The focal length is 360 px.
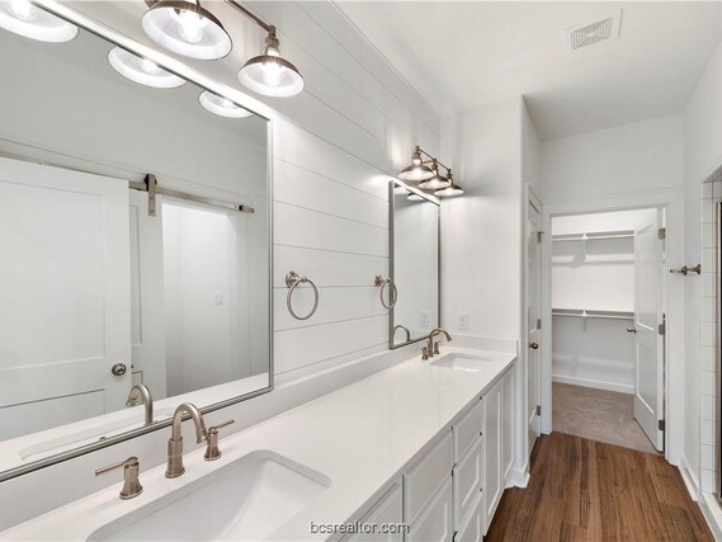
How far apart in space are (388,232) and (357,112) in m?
0.70

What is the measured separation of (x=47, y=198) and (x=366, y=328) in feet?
4.72

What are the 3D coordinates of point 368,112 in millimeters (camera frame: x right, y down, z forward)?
(41, -876, 1970)

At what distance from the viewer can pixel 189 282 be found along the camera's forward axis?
1200 millimetres

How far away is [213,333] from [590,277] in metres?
4.58

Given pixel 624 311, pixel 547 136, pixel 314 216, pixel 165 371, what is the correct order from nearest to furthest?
1. pixel 165 371
2. pixel 314 216
3. pixel 547 136
4. pixel 624 311

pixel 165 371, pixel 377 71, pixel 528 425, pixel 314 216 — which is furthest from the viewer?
pixel 528 425

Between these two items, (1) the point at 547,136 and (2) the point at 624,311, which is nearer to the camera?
(1) the point at 547,136

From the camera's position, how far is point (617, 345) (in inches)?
168

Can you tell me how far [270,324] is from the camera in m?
1.39

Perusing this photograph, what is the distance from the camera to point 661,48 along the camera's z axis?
2010 mm

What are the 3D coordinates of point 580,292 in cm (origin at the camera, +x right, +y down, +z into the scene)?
(273, 27, 445)

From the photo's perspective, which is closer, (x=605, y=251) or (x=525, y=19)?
(x=525, y=19)

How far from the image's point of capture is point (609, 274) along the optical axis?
4287mm

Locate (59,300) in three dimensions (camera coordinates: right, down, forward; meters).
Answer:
(-0.75, 0.07, 0.88)

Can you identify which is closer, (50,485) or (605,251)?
(50,485)

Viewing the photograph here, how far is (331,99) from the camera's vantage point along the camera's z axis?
5.60ft

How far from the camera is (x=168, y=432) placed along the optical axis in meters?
1.05

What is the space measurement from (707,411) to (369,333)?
2.11 metres

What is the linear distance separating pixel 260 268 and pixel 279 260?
9 cm

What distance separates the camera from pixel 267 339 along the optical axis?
1.38 meters

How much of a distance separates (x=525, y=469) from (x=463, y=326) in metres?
1.07

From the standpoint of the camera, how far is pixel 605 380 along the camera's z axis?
14.2 ft
